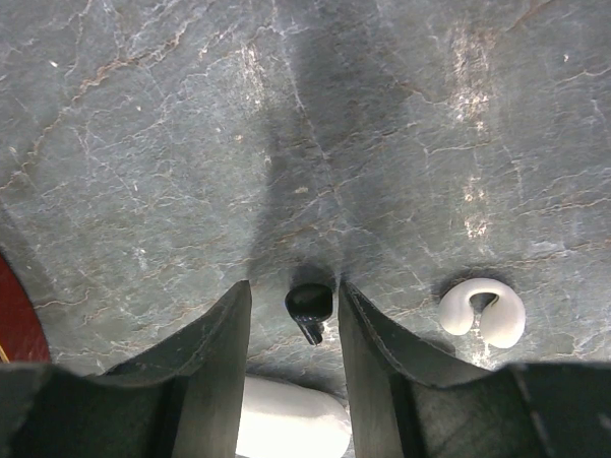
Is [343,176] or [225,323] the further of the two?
[343,176]

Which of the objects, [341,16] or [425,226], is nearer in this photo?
[341,16]

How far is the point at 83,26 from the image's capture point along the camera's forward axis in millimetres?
118

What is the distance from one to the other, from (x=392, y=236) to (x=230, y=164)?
0.06 meters

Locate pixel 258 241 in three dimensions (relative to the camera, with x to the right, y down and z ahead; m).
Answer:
(-0.017, 0.005, 0.146)

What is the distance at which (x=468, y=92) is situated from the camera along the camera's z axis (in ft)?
0.37

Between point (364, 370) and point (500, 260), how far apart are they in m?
0.07

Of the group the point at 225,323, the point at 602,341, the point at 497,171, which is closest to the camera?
the point at 225,323

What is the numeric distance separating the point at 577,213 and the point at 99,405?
0.14 metres

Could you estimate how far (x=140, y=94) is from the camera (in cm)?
12.5

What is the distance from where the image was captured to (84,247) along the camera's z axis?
0.523 ft

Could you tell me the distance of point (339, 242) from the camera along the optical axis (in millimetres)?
141

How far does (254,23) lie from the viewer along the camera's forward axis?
111 mm

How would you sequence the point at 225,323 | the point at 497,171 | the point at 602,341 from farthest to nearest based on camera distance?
1. the point at 602,341
2. the point at 497,171
3. the point at 225,323

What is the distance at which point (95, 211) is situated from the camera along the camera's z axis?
0.492ft

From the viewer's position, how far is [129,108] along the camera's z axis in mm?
128

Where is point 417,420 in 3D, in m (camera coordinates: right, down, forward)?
(0.016, 0.027, 0.055)

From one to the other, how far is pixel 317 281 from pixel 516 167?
77mm

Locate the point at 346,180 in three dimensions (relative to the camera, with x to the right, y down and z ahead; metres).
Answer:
(0.013, -0.016, 0.130)

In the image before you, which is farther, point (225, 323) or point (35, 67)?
point (35, 67)

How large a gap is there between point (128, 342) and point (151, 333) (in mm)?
16

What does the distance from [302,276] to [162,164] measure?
65mm

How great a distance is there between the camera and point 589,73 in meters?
0.10
